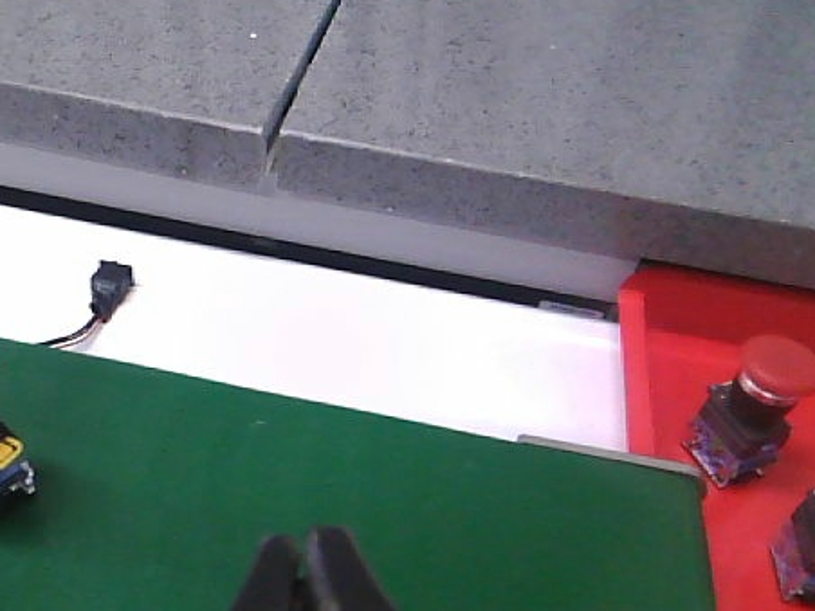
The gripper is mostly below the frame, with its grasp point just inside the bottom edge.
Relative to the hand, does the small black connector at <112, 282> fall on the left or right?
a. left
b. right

a

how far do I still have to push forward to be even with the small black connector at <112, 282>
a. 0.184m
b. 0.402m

b

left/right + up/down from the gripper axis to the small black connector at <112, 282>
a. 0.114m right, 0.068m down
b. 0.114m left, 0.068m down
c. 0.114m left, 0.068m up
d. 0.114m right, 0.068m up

b

